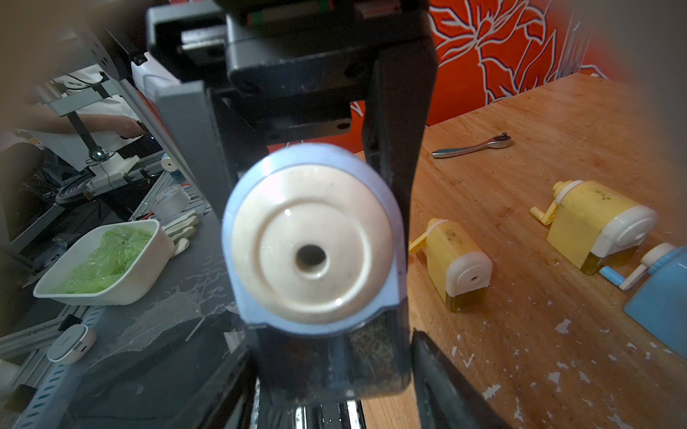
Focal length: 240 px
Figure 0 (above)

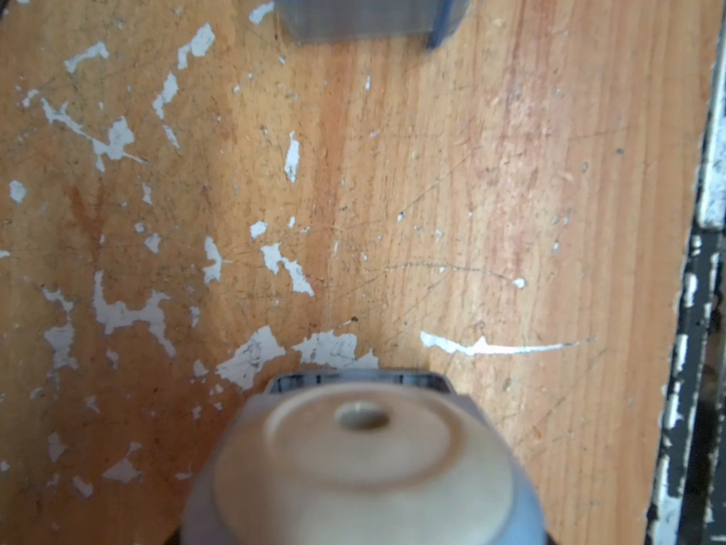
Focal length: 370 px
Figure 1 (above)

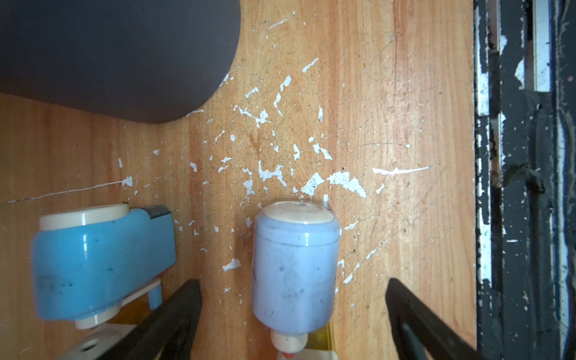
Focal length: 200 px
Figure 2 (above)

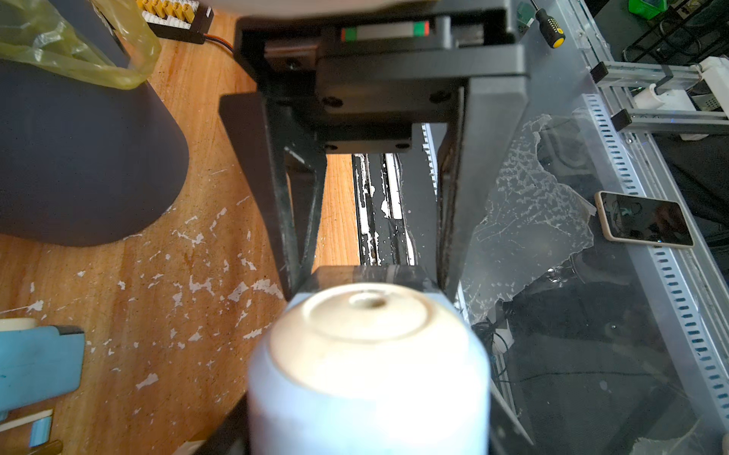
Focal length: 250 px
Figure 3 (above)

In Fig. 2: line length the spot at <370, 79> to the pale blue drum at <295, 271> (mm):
171
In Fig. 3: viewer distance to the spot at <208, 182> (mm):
334
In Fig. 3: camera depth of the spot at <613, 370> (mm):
334
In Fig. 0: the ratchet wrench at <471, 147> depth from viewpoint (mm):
513
